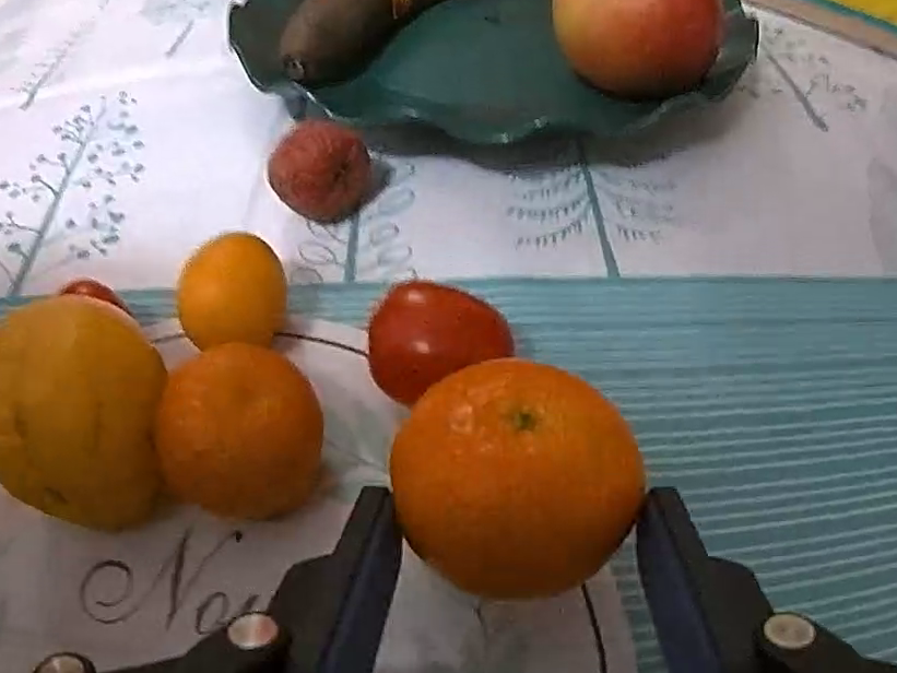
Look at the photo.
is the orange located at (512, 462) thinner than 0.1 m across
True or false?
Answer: true
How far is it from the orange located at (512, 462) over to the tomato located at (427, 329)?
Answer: about 0.062 m
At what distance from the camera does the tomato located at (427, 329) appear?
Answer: about 0.157 m
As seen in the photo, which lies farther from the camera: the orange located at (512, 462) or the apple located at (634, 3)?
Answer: the apple
